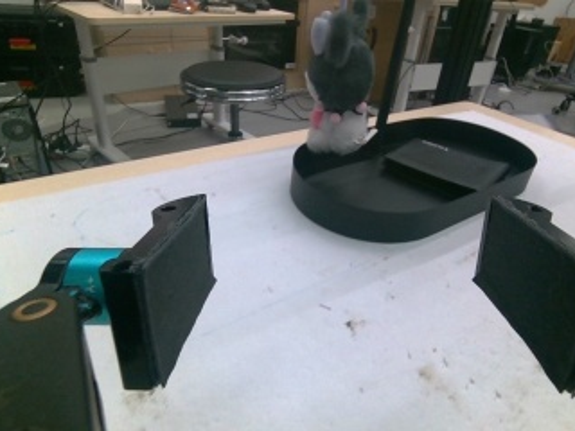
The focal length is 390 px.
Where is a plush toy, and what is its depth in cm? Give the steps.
Position in the image: (340, 67)
Edge pixels: (306, 77), (372, 77)
Apparent size = 372 − 306 = 66 px
Actual size ≈ 5.9 cm
Distance from the camera = focal length × actual size ÷ apparent size = 390 × 5.9 ÷ 66 = 34.9 cm
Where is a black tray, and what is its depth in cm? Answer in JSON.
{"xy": [381, 194], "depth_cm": 38.3}
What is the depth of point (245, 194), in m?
0.360
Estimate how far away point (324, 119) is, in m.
0.370
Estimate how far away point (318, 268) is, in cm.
28.3
